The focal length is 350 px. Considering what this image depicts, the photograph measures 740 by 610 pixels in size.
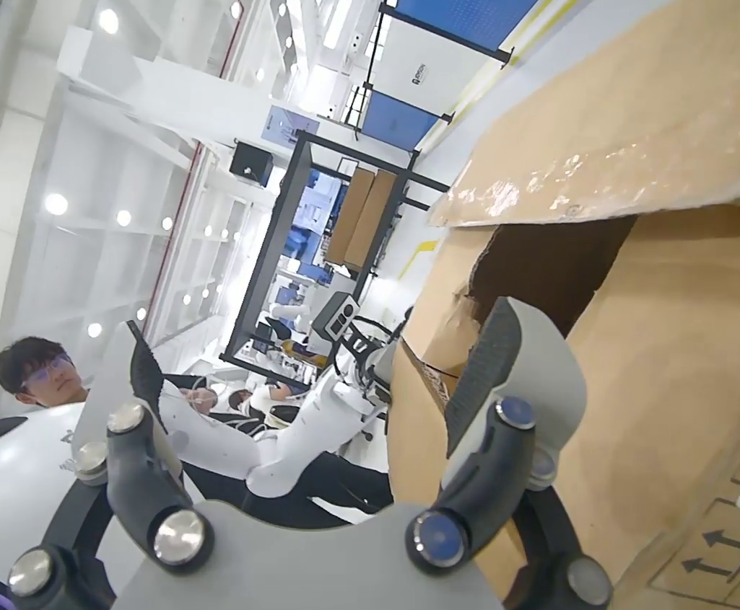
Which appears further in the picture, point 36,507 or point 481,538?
point 36,507

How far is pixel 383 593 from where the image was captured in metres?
0.065

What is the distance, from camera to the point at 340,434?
64.1 centimetres

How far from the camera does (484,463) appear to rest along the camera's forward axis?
0.244 ft

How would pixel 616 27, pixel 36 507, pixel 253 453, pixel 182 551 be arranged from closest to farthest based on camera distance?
pixel 182 551, pixel 36 507, pixel 253 453, pixel 616 27

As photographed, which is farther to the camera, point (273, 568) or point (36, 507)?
point (36, 507)

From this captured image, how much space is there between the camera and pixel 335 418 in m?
0.623

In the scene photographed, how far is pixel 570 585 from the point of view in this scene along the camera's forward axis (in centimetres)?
7.3

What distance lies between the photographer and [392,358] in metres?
0.449

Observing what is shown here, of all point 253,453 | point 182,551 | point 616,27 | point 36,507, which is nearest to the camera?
point 182,551

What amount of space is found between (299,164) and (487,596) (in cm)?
117.1

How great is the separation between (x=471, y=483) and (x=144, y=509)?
0.063 metres

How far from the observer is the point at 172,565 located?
0.195 feet

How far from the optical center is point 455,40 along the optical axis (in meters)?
2.728

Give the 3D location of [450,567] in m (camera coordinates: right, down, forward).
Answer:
(0.014, 0.048, 0.067)

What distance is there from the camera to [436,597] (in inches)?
2.65

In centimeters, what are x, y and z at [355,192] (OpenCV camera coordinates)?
(-5.3, -34.2, 111.9)

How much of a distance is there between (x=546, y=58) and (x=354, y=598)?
280.3cm

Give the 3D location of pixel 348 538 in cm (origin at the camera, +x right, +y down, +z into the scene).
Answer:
(-0.4, 4.4, 6.6)

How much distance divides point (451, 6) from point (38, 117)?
13.421 ft

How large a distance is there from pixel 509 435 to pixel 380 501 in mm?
1103

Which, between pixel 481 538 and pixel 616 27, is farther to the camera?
pixel 616 27
